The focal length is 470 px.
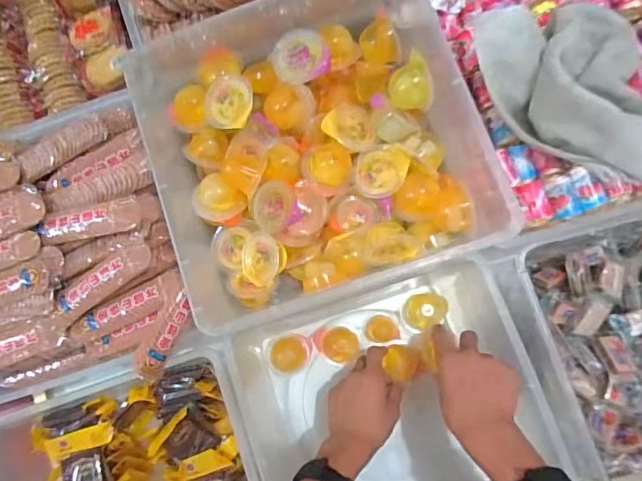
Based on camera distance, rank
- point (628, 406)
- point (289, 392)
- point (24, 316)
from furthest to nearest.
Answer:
point (289, 392), point (628, 406), point (24, 316)

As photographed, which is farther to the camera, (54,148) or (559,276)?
(559,276)

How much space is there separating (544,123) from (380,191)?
16.6 cm

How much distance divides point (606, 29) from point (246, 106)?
0.338 meters

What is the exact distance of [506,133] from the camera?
538mm

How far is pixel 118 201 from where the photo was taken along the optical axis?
482mm

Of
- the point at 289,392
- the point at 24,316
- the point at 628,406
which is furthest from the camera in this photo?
the point at 289,392

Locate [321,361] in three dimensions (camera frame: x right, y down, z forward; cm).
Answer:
(-0.5, 16.3, 63.8)

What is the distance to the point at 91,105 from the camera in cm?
53.3

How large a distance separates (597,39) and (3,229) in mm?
610

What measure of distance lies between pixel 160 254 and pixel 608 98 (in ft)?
1.508

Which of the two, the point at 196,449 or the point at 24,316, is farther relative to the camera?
the point at 196,449

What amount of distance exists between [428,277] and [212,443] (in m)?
0.347

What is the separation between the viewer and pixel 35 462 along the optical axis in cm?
54.5

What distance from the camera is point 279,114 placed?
1.643ft

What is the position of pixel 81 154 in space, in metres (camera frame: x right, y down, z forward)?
(-0.277, -0.099, 0.512)

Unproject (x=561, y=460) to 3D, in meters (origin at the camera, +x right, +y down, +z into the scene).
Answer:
(0.228, 0.215, 0.493)

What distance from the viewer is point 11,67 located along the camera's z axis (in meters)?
0.602

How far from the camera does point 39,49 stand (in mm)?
611

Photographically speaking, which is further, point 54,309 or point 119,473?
point 119,473

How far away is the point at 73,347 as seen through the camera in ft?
1.663

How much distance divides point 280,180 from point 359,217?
0.314 feet

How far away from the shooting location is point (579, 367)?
55.0 cm
